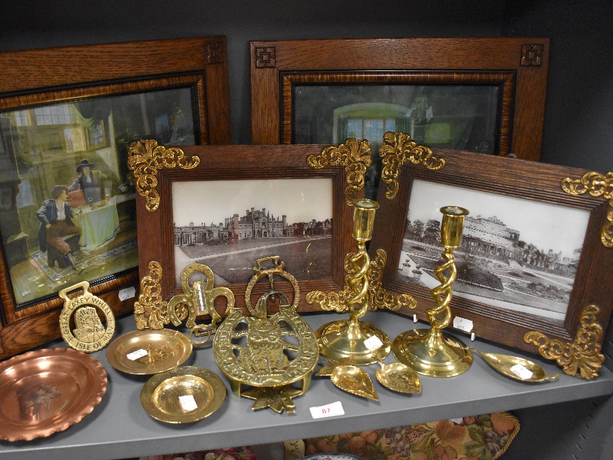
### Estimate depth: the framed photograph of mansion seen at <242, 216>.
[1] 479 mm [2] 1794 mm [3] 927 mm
3

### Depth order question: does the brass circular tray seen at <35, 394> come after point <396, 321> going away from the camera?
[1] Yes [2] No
2

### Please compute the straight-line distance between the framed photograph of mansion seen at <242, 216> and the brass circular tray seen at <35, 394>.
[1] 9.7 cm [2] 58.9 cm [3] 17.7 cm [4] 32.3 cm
4

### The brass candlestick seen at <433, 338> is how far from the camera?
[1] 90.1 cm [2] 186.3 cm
1

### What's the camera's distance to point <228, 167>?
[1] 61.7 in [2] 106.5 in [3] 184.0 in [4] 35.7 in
4

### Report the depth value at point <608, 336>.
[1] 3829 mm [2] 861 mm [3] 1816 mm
2

